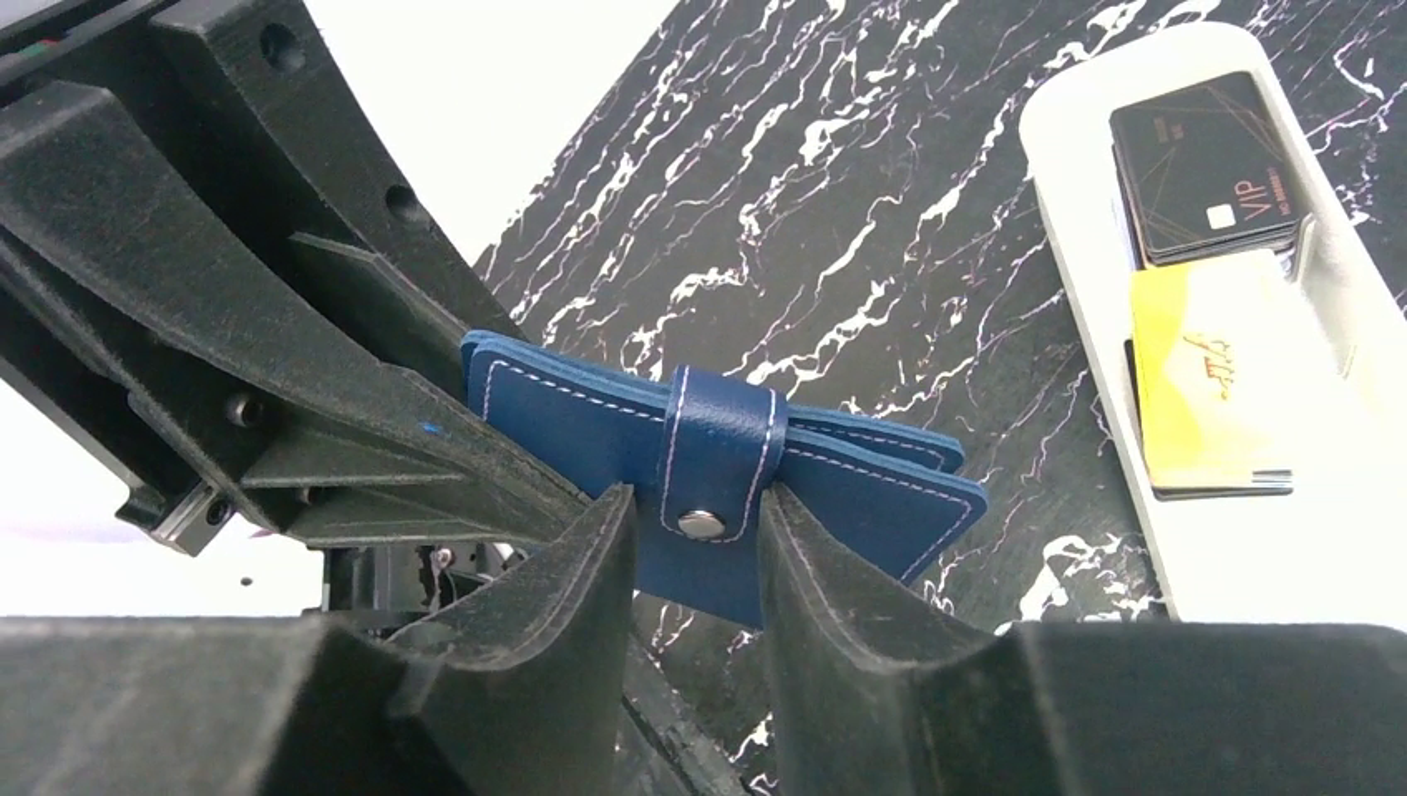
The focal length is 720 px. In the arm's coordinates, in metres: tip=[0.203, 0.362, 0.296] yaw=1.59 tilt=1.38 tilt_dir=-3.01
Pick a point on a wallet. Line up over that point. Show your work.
Wallet: pixel (701, 438)
Spot straight below the gripper: (666, 490)
Offset right in the picture ≈ 0.018 m
Offset up in the picture ≈ 0.001 m
Picture right, in the arm's axes = (cos(yaw), sin(yaw)) = (cos(1.59), sin(1.59)) = (-0.019, 1.000)
Picture up, in the arm's axes = (-sin(yaw), cos(yaw)) = (-1.000, -0.019)
Move = offset right * picture right + offset up * picture up = 0.018 * (-0.019, 1.000) + 0.001 * (-1.000, -0.019) = (-0.001, 0.018) m
Goal = tip + move = (0.203, 0.362) + (-0.001, 0.018) = (0.202, 0.380) m
Length of the move = sqrt((-0.001)^2 + 0.018^2) = 0.018 m
Already lined up (within 0.02 m)? 0.018 < 0.02, so yes
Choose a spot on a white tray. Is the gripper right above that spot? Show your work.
White tray: pixel (1263, 559)
Spot straight below the gripper: (666, 490)
Offset right in the picture ≈ 0.138 m
Offset up in the picture ≈ 0.028 m (measured parallel to the ground, though from here the point appears below the landing spot)
Picture right, in the arm's axes = (cos(yaw), sin(yaw)) = (cos(1.59), sin(1.59)) = (-0.019, 1.000)
Picture up, in the arm's axes = (-sin(yaw), cos(yaw)) = (-1.000, -0.019)
Move = offset right * picture right + offset up * picture up = 0.138 * (-0.019, 1.000) + 0.028 * (-1.000, -0.019) = (-0.031, 0.137) m
Goal = tip + move = (0.203, 0.362) + (-0.031, 0.137) = (0.172, 0.499) m
Length of the move = sqrt((-0.031)^2 + 0.137^2) = 0.140 m
Lined up (within 0.02 m)? 0.140 >= 0.02, so no
